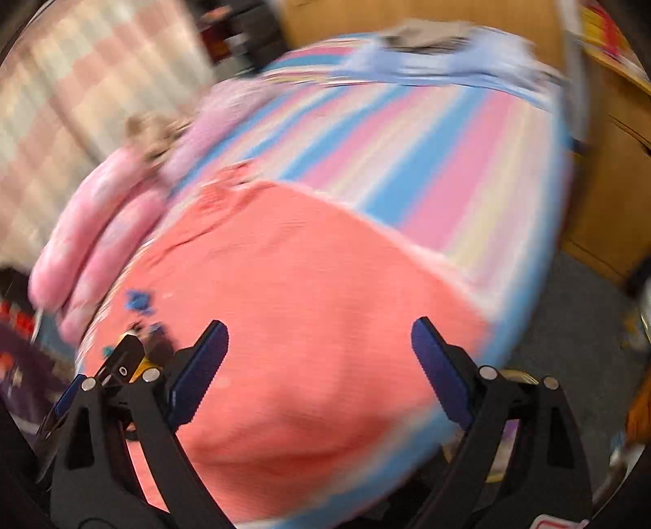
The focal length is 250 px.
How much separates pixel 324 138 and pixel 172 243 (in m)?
0.425

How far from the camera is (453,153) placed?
32.9 cm

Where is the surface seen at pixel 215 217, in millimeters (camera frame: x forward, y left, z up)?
(497, 227, 84)

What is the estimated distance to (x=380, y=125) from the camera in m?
0.466

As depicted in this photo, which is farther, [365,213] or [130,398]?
[365,213]

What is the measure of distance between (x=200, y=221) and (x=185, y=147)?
445mm

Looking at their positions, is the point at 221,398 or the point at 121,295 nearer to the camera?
the point at 221,398

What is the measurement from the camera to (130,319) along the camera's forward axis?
0.474 m

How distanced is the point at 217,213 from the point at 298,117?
40.1cm

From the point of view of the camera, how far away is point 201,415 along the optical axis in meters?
0.252

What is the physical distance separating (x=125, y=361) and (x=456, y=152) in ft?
1.480

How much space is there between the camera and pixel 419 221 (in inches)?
11.50

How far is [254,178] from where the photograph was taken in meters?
0.548

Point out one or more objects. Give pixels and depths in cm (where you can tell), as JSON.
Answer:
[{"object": "wooden cabinet", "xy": [610, 171]}, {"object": "toys", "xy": [158, 344], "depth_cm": 31.6}]

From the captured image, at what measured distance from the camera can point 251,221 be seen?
0.445 metres

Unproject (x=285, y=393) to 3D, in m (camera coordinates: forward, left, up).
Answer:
(0.225, 0.037, -0.137)

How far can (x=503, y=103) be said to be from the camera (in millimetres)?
346

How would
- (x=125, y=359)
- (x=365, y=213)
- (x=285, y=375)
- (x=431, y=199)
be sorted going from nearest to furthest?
(x=125, y=359) < (x=285, y=375) < (x=431, y=199) < (x=365, y=213)
